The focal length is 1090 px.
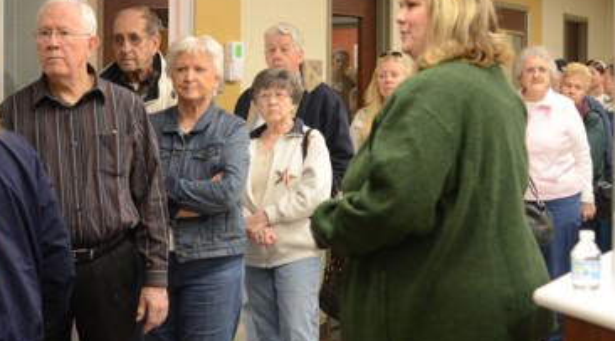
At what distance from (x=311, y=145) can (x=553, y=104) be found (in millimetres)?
1766

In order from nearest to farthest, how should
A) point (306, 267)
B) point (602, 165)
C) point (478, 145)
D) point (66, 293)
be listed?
point (478, 145), point (66, 293), point (306, 267), point (602, 165)

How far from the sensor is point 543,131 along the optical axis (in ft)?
17.4

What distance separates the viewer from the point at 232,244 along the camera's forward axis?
350cm

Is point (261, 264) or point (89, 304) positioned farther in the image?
point (261, 264)

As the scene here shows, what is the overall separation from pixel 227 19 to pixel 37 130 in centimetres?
273

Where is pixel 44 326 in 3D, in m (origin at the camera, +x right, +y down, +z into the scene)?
(-0.69, 0.41, 2.86)

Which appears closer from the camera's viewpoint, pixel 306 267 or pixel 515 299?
pixel 515 299

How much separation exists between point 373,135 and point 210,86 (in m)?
1.44

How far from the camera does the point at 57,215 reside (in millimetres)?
2791

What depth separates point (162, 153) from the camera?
357cm

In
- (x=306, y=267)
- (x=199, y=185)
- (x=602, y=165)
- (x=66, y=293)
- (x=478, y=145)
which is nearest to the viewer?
(x=478, y=145)

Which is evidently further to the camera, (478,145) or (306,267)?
(306,267)

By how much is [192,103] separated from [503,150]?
158 cm

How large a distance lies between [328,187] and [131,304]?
1.12 metres

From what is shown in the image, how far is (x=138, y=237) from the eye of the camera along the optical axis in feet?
10.6

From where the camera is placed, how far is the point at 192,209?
3.44 meters

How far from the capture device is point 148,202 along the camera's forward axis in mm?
3208

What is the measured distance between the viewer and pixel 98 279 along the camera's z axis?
10.1 feet

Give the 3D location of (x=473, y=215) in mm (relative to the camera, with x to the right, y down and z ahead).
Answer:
(331, 91, 2179)

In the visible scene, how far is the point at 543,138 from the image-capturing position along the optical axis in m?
5.30

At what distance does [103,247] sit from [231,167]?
58 cm

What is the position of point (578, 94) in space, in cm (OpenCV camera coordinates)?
(160, -44, 638)
